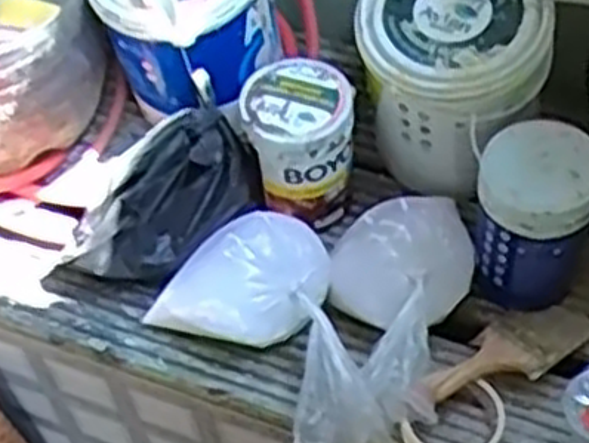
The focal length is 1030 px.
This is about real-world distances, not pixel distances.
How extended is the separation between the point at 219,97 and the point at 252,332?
25.5cm

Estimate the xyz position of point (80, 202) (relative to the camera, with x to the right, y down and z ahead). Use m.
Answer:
(-0.243, -0.021, 1.190)

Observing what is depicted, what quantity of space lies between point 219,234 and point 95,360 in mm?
184

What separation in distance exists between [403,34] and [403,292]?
0.777ft

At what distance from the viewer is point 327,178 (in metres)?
1.033

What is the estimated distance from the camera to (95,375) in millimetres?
1072

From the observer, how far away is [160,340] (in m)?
1.029

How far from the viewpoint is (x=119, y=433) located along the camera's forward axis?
1183 mm

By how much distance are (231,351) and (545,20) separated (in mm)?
433

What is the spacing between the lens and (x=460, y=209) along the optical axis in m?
1.071

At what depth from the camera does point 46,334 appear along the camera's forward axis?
1.072 metres

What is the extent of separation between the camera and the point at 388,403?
2.948 feet

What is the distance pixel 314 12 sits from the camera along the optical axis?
1169 millimetres

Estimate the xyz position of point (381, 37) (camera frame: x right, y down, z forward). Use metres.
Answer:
(0.080, -0.167, 0.967)

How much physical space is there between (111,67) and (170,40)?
17.3cm

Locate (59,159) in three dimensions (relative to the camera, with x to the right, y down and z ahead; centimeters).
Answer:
(-25.7, -6.7, 115.3)

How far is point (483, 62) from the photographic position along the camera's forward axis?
946 mm

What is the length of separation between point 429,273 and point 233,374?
0.220 m
